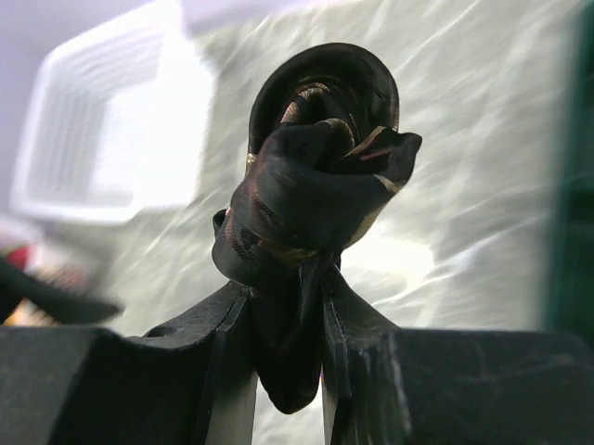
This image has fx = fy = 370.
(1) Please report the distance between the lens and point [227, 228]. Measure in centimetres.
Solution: Roughly 9.6cm
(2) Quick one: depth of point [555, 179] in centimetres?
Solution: Roughly 28.1cm
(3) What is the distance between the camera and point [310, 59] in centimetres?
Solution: Roughly 12.0cm
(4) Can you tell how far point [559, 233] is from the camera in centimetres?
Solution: Roughly 27.4cm
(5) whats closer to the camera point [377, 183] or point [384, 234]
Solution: Point [377, 183]
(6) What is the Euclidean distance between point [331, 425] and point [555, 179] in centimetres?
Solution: Roughly 29.1cm
